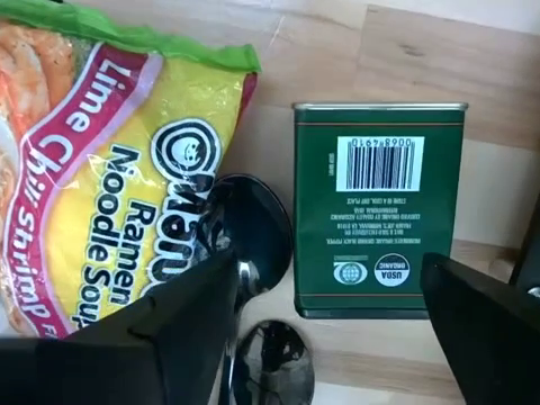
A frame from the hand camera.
If I flick the dark green metal tin at column 379, row 210 sideways toward whichever left-or-right border of the image is farthest, does it go left or right?
Answer: left
To turn away from the yellow ramen noodle packet at column 73, row 158, should the wrist camera pan left or right?
Answer: right
